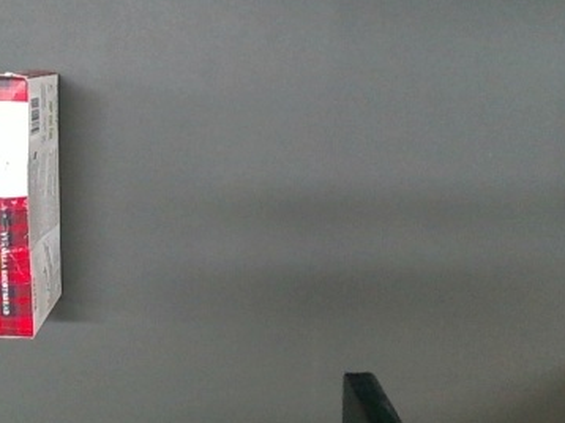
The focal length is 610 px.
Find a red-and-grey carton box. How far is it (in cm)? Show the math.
Location: (16, 101)
Edge pixels: (16, 73), (20, 337)
Size in pixels = √((20 - 16)² + (337 - 73)²) = 264 px
True size ≈ 20.0 cm
Distance from the camera = focal length · true size / size in pixels = 610 · 20.0 / 264 = 46.2 cm
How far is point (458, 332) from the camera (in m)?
0.573
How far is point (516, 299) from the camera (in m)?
0.567
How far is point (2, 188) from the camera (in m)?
0.447
